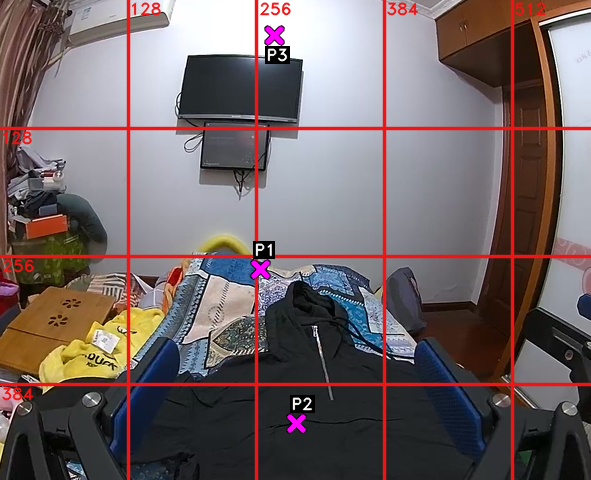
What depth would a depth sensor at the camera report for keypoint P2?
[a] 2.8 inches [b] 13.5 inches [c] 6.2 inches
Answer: b
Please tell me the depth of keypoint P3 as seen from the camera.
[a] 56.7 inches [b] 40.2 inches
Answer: a
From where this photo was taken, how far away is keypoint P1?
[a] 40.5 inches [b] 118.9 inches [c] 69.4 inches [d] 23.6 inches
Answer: a
